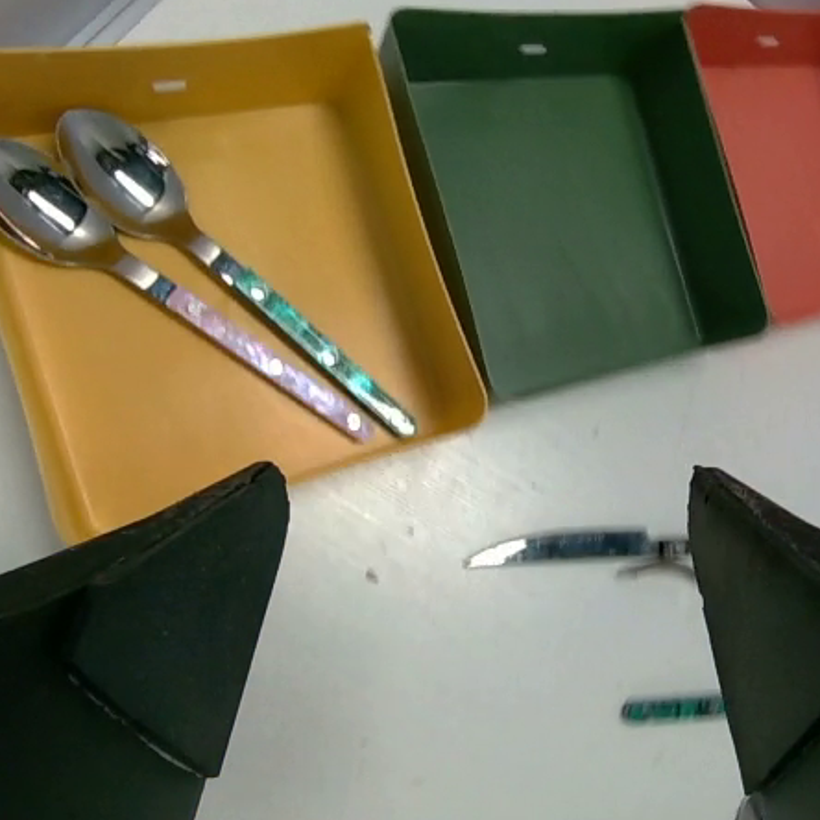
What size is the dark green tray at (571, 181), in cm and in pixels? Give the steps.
Actual size ~ 20.2 cm
Opposite edges: (525, 16), (623, 366)
Size in pixels = sqrt((623 - 525)**2 + (366 - 16)**2) = 363 px
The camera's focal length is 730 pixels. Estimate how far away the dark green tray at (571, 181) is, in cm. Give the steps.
Depth = focal length * actual size / size in pixels = 730 * 20.2 / 363 = 40.6 cm
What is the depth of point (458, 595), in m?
0.382
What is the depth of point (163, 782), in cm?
9.9
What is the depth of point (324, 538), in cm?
35.8
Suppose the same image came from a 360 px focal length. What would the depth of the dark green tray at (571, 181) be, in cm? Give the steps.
Depth = focal length * actual size / size in pixels = 360 * 20.2 / 363 = 20.0 cm
